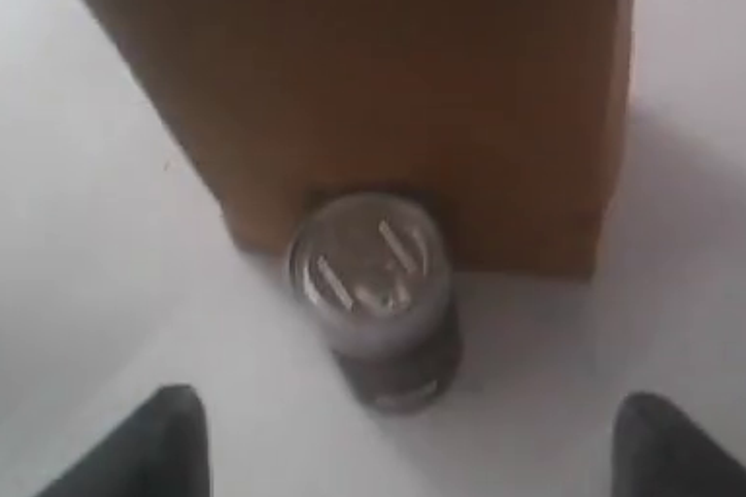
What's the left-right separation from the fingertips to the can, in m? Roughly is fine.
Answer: left by 0.01
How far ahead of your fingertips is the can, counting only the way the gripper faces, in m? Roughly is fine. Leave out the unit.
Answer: 0.27
